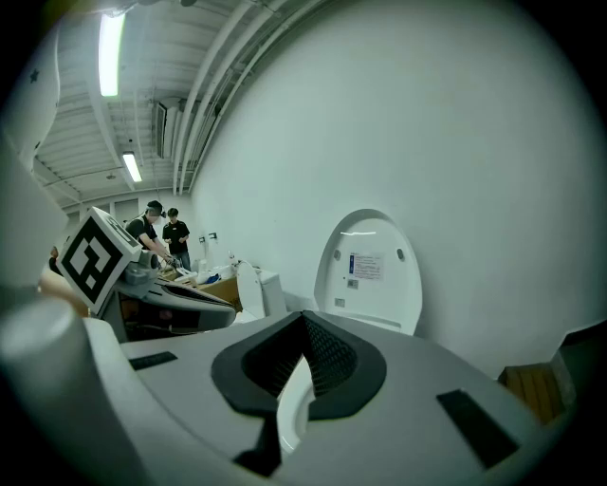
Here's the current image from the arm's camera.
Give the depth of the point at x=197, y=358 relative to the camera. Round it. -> 4 cm.
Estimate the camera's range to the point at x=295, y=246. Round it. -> 96 cm.
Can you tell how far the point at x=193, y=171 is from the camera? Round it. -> 261 cm.
